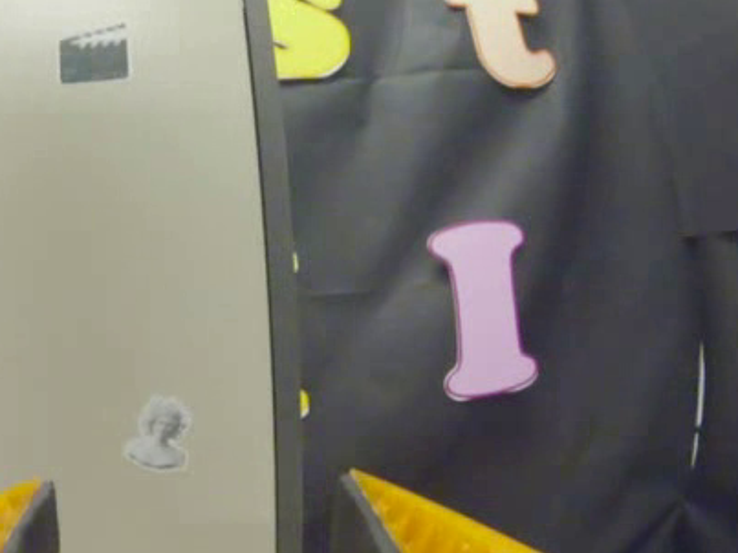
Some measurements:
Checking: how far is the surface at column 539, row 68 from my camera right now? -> Approx. 96.3 cm
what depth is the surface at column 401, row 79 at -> Approx. 93.8 cm
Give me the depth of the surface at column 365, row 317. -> Approx. 86.8 cm
